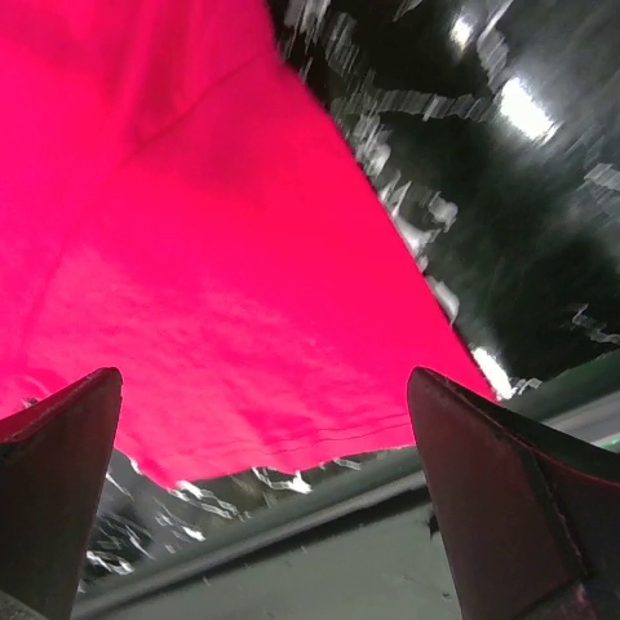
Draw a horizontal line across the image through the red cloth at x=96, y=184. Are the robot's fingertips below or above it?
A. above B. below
B
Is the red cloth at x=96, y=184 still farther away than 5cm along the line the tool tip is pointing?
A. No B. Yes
B
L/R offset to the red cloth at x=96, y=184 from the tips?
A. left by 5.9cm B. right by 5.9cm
A
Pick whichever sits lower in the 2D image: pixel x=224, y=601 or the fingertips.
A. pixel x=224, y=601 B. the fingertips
A
